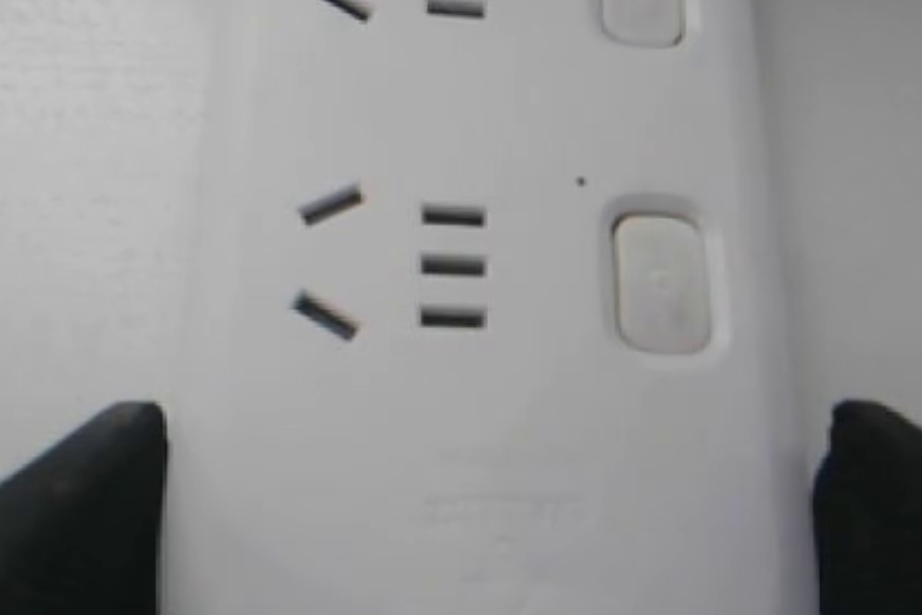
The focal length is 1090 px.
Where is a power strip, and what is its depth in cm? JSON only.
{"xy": [486, 495], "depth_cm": 10.7}
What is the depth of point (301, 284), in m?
0.112
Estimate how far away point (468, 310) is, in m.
0.114
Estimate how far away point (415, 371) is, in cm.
11.0
